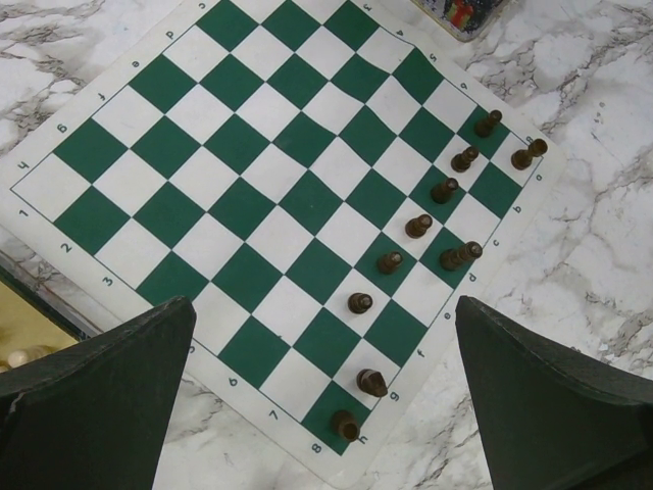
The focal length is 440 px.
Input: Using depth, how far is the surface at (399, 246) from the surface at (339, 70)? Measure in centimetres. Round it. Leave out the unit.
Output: 16
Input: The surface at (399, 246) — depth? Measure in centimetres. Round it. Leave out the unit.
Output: 34
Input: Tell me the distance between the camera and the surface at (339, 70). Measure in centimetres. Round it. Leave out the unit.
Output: 37
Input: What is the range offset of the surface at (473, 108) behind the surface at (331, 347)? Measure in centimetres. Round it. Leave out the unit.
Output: 6
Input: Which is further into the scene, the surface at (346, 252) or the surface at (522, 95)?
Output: surface at (522, 95)
